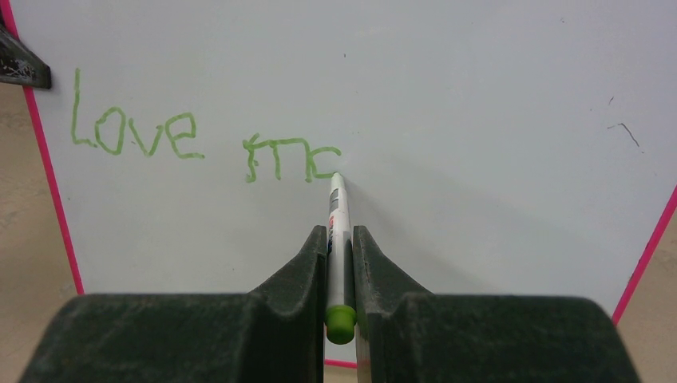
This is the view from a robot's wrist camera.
Along the viewing direction, how far away is pixel (x=497, y=159)? Report lengths in centimeters.
Roughly 20.9 cm.
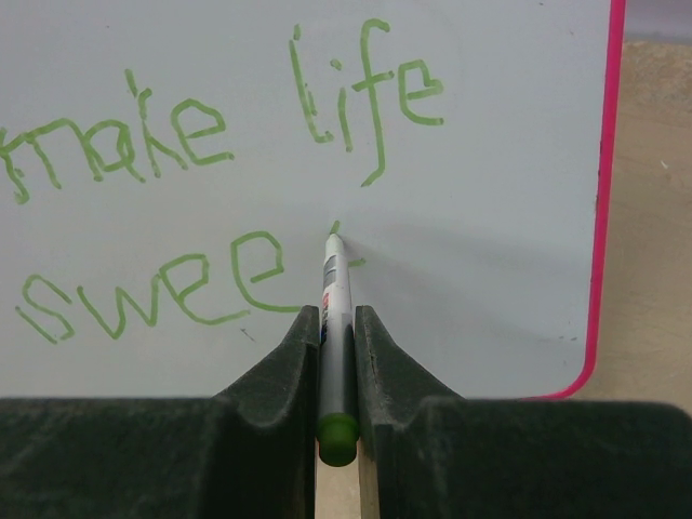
Along the viewing direction, how far away is pixel (x=475, y=171)? Report lengths in centimeters.
Roughly 20.8 cm.
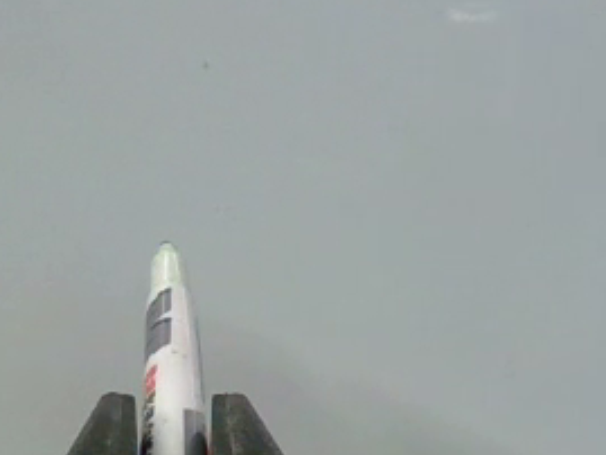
Along the viewing direction, how far away is pixel (x=264, y=131)? Report lengths in centimeters.
Roughly 30.1 cm.
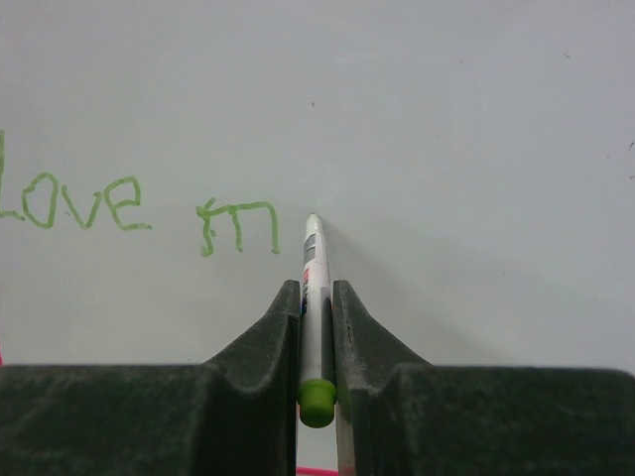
Along the viewing direction, how far away is pixel (x=152, y=318)? Report lengths in centimeters.
Roughly 25.7 cm.
